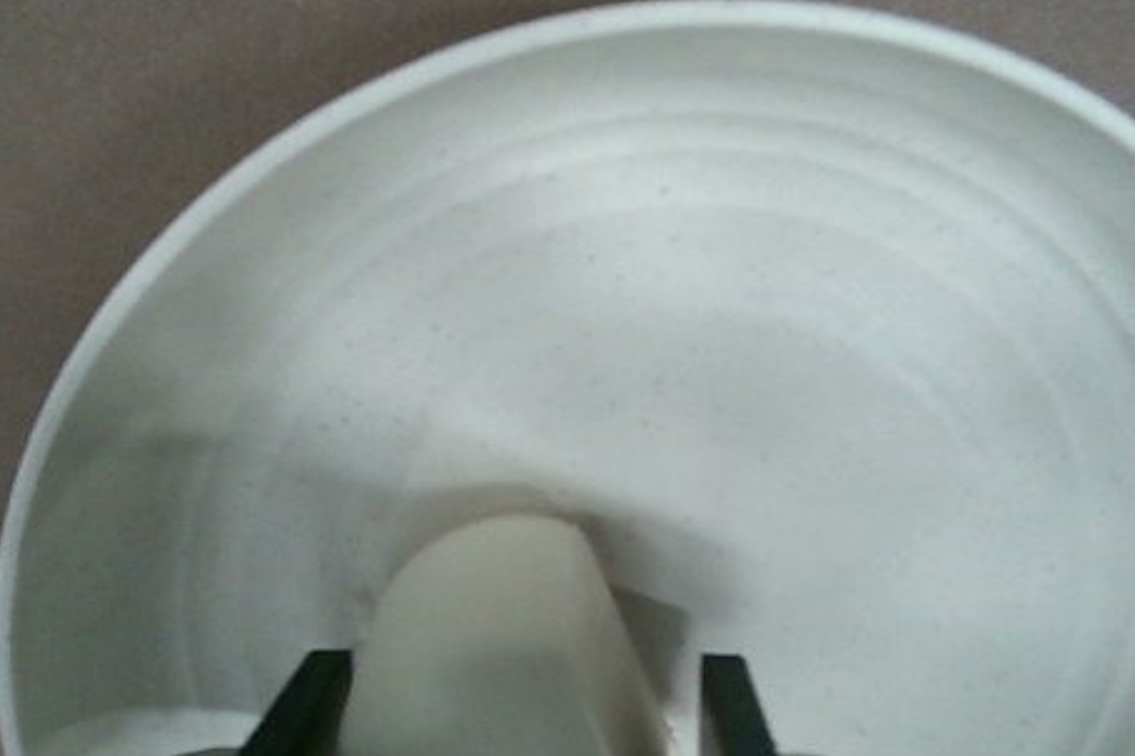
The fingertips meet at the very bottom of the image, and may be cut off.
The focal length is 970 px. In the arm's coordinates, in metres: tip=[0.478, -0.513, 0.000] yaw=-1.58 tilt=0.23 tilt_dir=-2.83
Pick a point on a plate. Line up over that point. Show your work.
Plate: pixel (929, 405)
Going straight down, the gripper lands at: (523, 738)
Error right in the image: about 0.063 m
Error up in the image: about 0.060 m
Image right, in the arm's axes = (cos(yaw), sin(yaw)) = (cos(-1.58), sin(-1.58)) = (-0.009, -1.000)
Image up, in the arm's axes = (-sin(yaw), cos(yaw)) = (1.000, -0.009)
Move = error right * image right + error up * image up = 0.063 * (-0.009, -1.000) + 0.060 * (1.000, -0.009) = (0.059, -0.064) m
Goal = tip + move = (0.478, -0.513) + (0.059, -0.064) = (0.537, -0.577) m
Length of the move = sqrt(0.059^2 + (-0.064)^2) = 0.087 m
Lined up before the move (within 0.02 m)? 0.087 >= 0.02, so no
